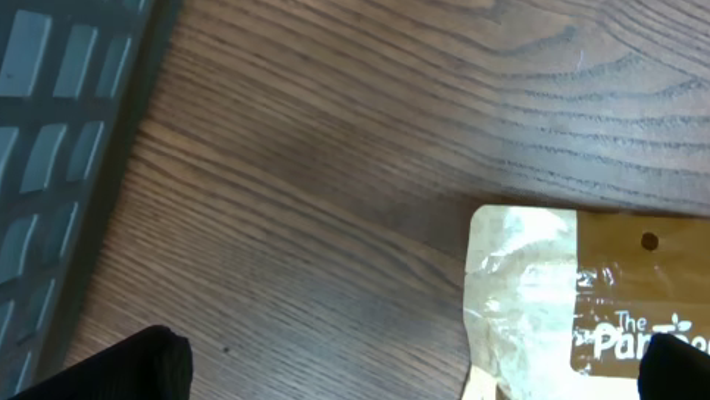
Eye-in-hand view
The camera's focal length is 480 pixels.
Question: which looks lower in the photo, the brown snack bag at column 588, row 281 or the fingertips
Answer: The fingertips

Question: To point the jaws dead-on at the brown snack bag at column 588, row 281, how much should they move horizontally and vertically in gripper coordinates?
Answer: 7.3 centimeters to the right, 4.6 centimeters down

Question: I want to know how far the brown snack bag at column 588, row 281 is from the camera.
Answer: Around 19.1 centimeters

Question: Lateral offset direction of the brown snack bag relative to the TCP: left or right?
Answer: Right

